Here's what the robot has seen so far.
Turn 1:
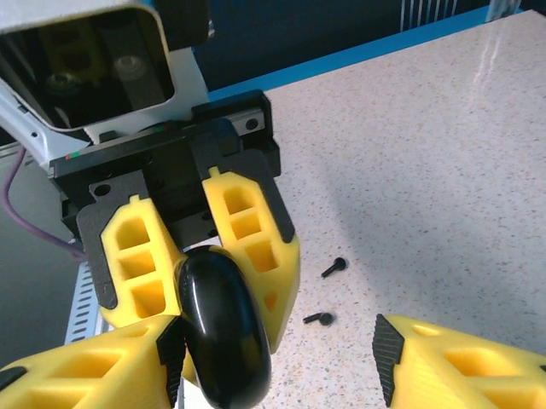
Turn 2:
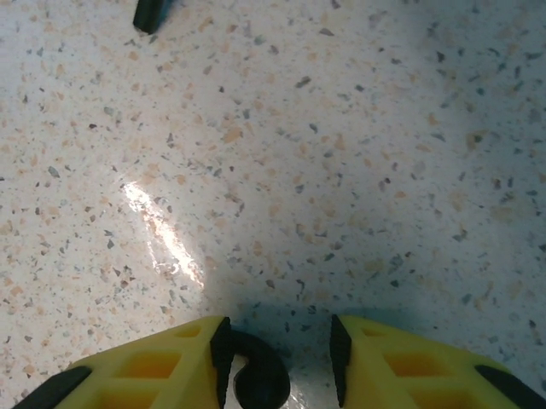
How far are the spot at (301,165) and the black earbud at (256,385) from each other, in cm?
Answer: about 6.3cm
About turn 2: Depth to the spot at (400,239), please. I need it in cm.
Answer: about 9.0cm
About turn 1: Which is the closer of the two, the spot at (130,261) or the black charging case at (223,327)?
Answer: the black charging case at (223,327)
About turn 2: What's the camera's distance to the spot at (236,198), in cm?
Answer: about 9.6cm
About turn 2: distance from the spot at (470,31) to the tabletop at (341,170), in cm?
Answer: about 4.7cm
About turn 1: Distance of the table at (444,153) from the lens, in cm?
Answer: about 46.9cm
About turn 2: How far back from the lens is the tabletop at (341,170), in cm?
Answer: about 9.1cm
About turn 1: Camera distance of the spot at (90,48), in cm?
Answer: about 8.6cm
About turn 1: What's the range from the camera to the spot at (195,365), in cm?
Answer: about 8.9cm
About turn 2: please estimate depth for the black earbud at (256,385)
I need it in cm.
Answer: about 9.2cm
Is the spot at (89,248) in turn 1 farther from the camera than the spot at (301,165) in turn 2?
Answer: yes
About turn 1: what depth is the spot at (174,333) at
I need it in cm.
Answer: about 8.4cm
